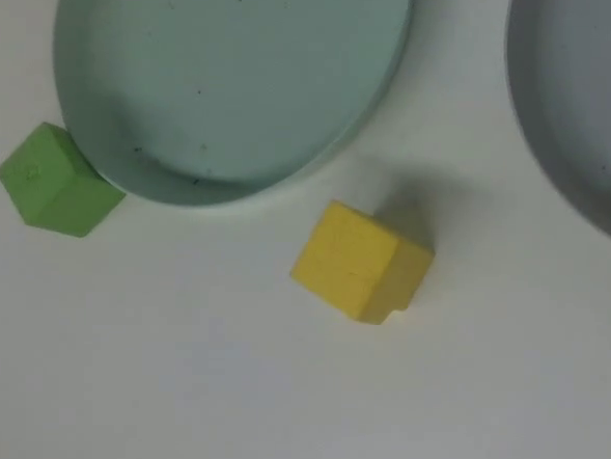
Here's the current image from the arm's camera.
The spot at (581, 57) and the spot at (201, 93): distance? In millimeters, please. 178 mm
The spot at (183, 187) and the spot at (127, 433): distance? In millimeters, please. 112 mm
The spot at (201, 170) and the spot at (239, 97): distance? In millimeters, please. 37 mm
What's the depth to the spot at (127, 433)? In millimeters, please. 433 mm
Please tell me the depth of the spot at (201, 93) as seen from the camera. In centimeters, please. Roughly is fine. 44 cm
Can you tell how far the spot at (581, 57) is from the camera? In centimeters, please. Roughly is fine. 35 cm
